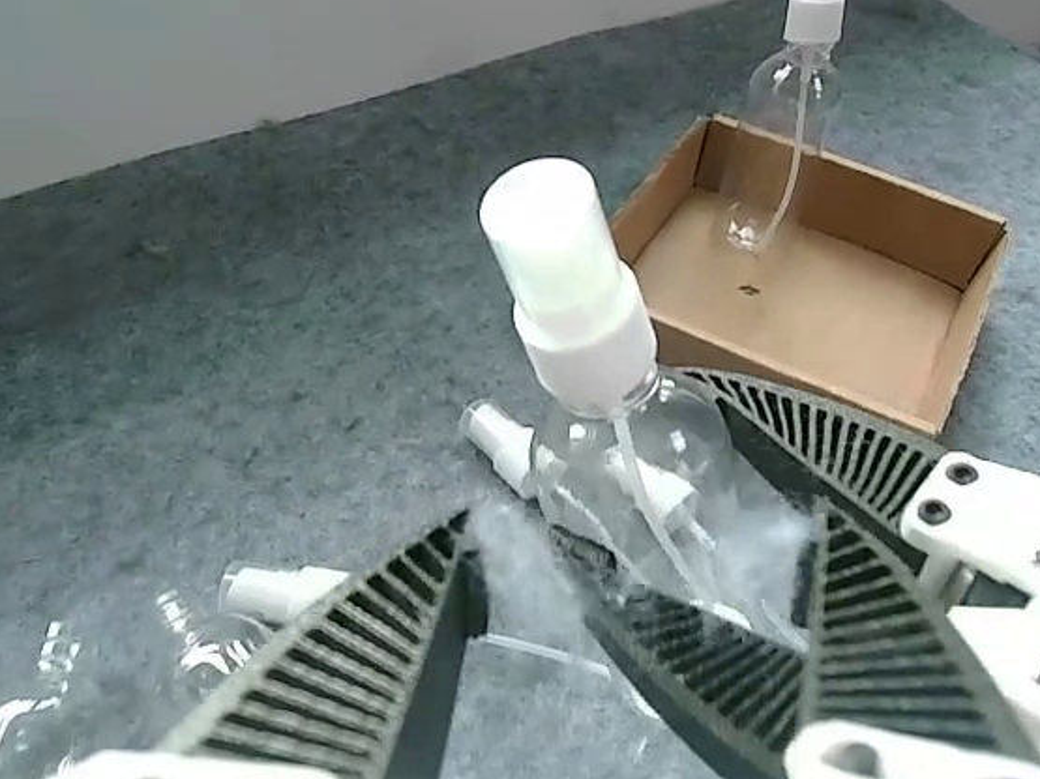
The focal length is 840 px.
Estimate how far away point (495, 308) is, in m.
0.393
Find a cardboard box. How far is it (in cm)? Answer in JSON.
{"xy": [862, 306], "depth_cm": 40.4}
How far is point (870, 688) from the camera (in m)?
0.085
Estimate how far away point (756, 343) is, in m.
0.385
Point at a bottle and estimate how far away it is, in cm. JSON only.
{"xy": [791, 103], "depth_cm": 37.0}
